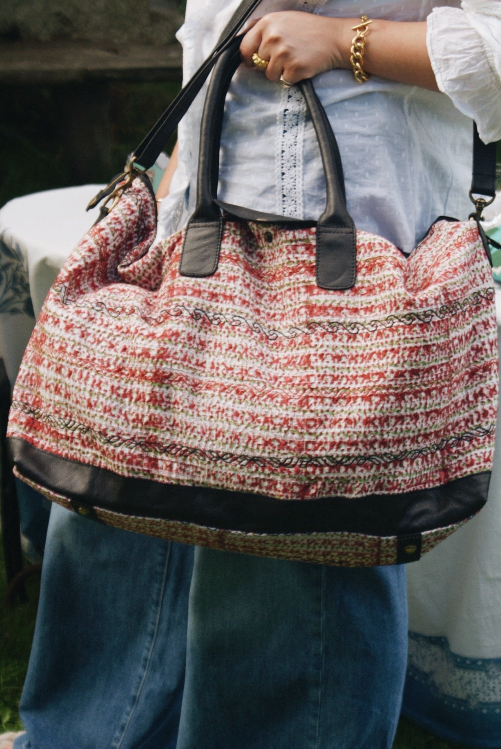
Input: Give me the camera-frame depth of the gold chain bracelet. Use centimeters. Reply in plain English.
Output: The depth is 102.9 cm.
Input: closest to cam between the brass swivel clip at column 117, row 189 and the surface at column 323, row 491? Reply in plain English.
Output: Looks like the surface at column 323, row 491.
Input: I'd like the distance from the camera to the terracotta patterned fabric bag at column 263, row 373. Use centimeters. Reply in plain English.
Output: About 97.7 cm from the camera.
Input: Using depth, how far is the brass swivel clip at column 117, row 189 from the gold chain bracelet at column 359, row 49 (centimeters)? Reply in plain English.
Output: My estimate is 30.1 cm.
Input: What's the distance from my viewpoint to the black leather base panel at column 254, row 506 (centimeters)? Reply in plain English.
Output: It's about 97.1 cm away.
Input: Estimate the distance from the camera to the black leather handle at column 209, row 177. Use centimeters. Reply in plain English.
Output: Looks like 103.0 cm.
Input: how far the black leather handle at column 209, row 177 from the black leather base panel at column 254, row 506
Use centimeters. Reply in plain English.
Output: roughly 33.2 cm
